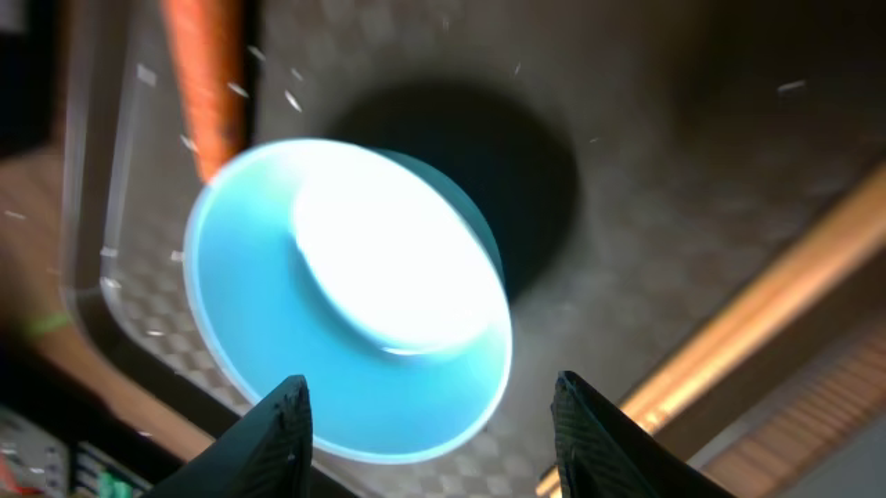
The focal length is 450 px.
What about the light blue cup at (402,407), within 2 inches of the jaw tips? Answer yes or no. no
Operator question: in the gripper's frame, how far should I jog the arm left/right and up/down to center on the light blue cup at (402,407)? left 0.6 inches and down 2.3 inches
